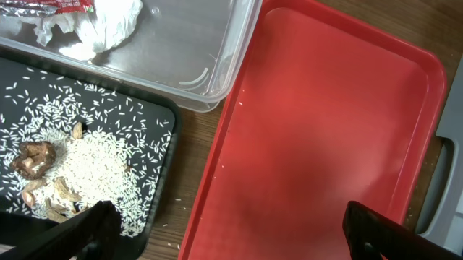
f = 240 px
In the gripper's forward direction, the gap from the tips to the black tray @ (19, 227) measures 11.1 cm.
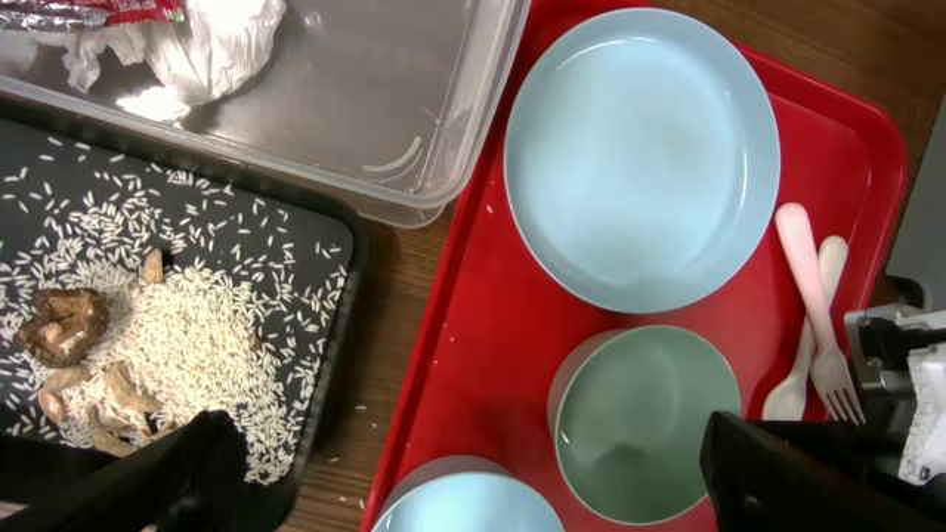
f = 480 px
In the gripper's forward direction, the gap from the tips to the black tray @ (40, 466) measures 11.0 cm.
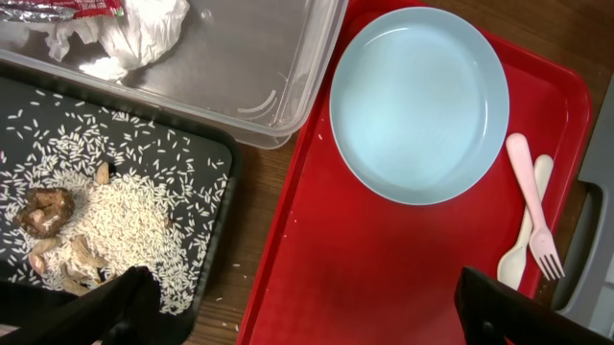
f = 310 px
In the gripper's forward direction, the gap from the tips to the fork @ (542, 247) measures 19.3 cm.
